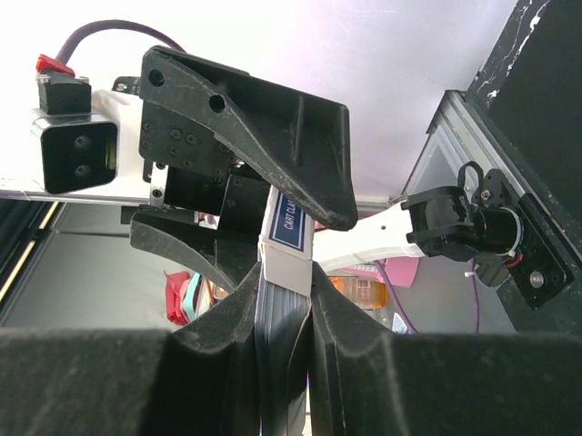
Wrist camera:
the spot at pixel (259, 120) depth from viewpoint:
16.6 cm
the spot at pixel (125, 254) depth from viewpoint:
308.0 cm
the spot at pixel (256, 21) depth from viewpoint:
55.7 cm
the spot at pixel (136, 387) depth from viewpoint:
3.0 cm
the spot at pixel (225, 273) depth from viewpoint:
19.3 cm
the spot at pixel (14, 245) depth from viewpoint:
277.5 cm
